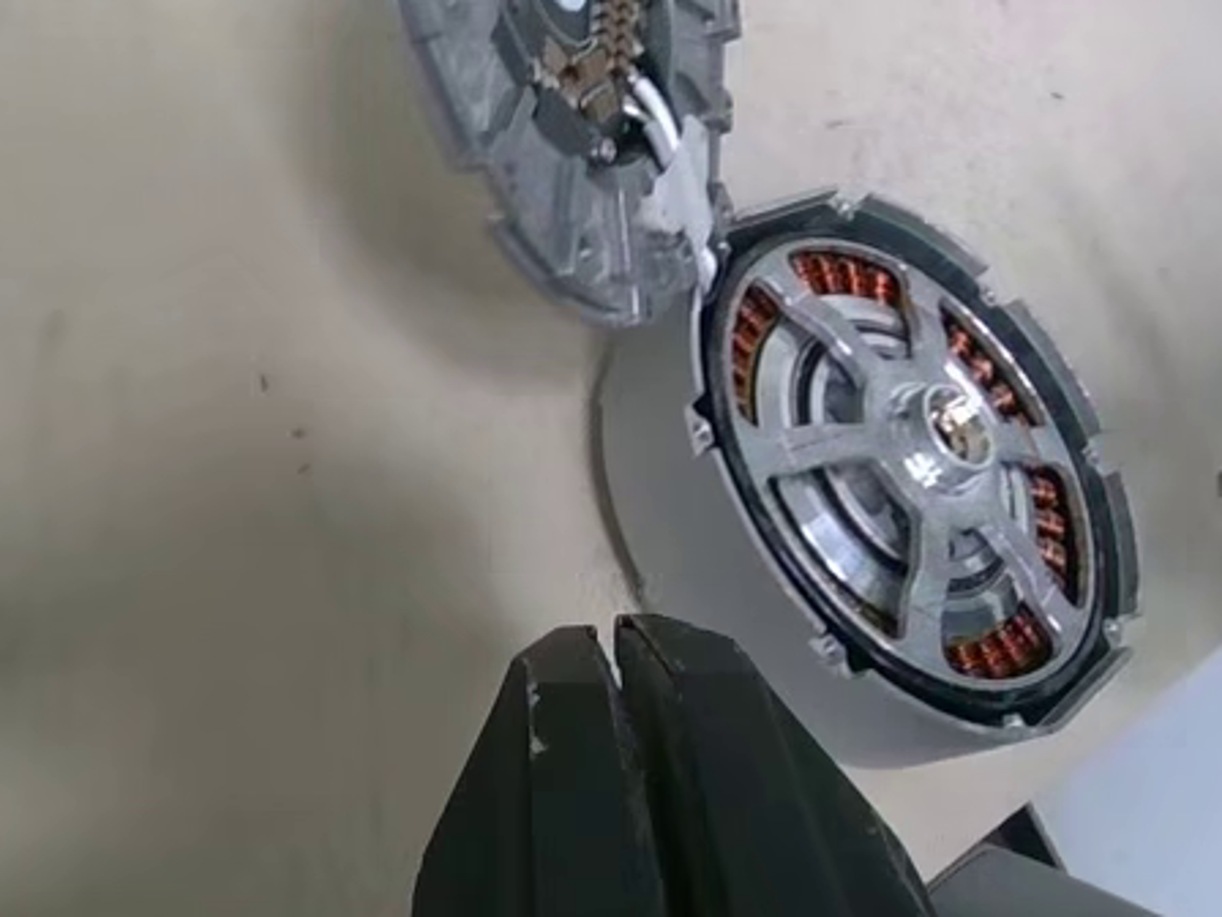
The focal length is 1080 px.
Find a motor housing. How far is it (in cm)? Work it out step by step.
Pixel: (721, 588)
Opposite edges: (691, 319), (1089, 697)
Size in the image = √((1089 - 691)² + (697 - 319)²) = 549 px
Actual size ≈ 8.1 cm
Distance = focal length · actual size / size in the image = 1080 · 8.1 / 549 = 15.9 cm
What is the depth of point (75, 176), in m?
0.14
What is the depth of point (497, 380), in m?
0.16
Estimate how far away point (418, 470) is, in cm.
15.1
